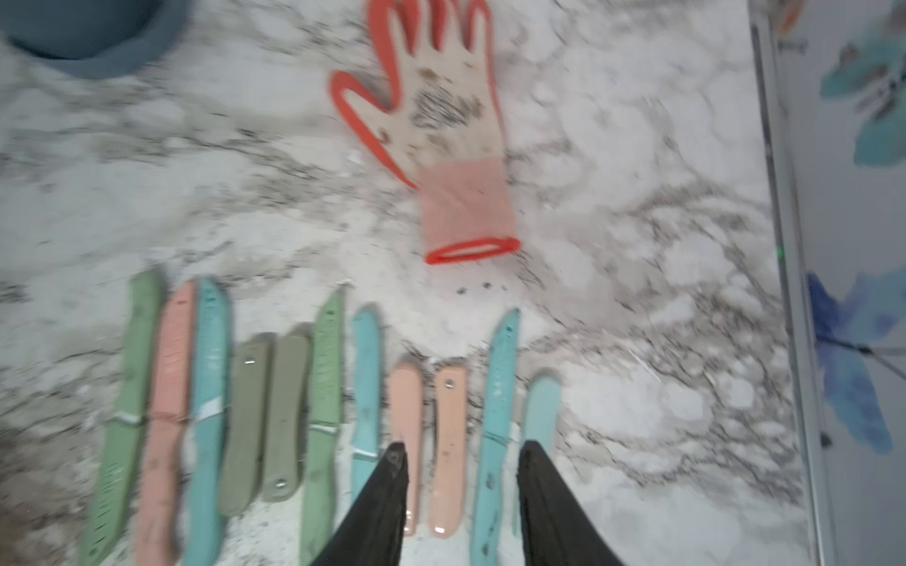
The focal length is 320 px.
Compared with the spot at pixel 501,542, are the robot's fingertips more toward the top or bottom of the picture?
top

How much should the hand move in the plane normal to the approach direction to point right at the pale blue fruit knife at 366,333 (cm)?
6.2 cm to the left / 3.9 cm down

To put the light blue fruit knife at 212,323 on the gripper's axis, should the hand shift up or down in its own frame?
down

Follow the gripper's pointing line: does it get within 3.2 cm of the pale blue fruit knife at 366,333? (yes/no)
no

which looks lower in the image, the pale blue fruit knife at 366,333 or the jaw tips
the jaw tips

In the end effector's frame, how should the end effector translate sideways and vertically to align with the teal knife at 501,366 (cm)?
3.1 cm to the right / 6.2 cm down

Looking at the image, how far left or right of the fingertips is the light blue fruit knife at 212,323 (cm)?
16.7 cm to the left

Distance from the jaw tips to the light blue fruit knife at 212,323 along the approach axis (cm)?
around 11.8 cm

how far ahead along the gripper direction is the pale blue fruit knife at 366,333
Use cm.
around 11.6 cm

